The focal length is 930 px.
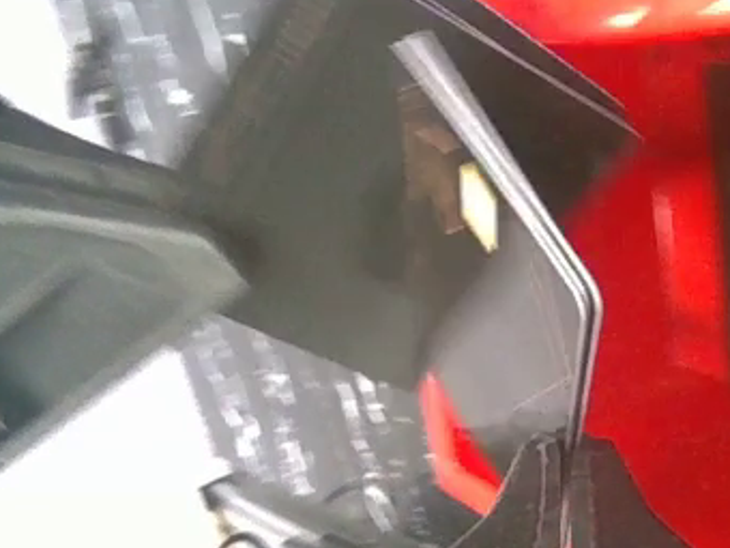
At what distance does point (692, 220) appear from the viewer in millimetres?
235

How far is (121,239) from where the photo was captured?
19.4cm

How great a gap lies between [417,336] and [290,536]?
1.883 ft

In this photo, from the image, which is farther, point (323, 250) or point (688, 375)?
point (688, 375)

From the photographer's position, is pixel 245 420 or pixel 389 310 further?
pixel 245 420

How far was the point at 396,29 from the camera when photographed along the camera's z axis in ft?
0.50

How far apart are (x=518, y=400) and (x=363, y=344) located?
43 millimetres

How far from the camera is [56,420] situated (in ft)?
0.71

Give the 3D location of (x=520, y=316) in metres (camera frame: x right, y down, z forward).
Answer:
(0.025, 0.007, 0.146)

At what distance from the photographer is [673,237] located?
244 mm

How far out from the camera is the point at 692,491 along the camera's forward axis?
195 millimetres

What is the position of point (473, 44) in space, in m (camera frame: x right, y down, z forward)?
(0.017, -0.036, 0.149)

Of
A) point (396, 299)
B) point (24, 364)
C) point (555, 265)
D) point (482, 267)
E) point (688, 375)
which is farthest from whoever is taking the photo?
point (688, 375)

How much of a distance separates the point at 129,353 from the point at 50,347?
0.02 m

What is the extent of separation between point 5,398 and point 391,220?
103 mm

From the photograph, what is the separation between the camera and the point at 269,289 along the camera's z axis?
18.8 cm

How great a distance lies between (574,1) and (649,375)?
0.448 feet

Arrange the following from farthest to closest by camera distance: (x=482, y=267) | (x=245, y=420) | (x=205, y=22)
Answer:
(x=245, y=420) > (x=205, y=22) > (x=482, y=267)

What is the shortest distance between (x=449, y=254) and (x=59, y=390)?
0.330ft

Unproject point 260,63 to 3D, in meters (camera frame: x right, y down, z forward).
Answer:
(-0.016, -0.035, 0.166)

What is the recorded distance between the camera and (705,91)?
21.9 cm

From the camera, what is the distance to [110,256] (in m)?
0.20

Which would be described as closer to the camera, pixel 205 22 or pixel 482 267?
pixel 482 267
